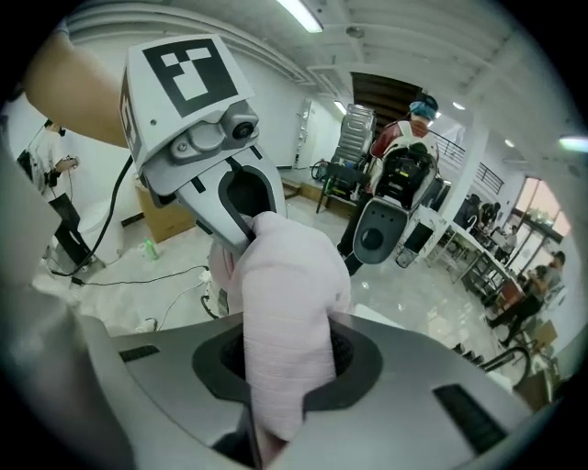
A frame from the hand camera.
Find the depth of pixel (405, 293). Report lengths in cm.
125.5

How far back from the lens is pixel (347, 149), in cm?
219.1

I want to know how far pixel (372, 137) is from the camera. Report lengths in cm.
207.5

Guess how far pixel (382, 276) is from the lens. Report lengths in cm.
141.4

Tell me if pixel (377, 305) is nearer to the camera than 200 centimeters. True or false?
true

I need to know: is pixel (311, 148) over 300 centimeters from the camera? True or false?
true

